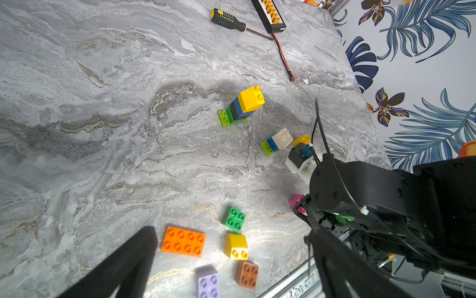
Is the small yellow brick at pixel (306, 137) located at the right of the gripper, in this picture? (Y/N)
Y.
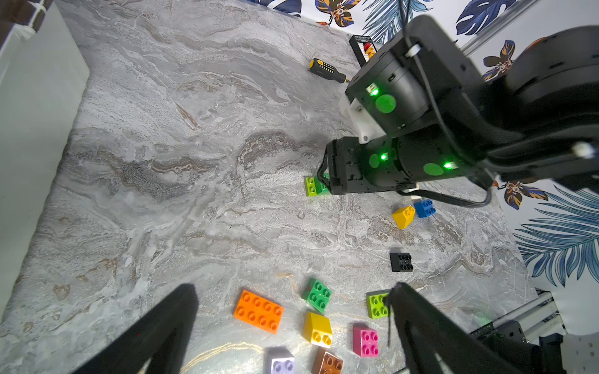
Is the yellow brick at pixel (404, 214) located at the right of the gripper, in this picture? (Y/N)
Y.
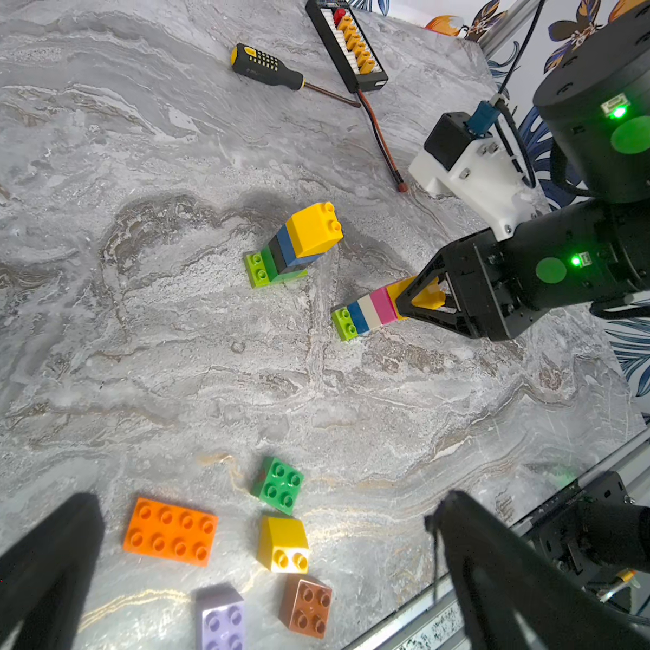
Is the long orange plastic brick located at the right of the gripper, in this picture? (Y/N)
N.
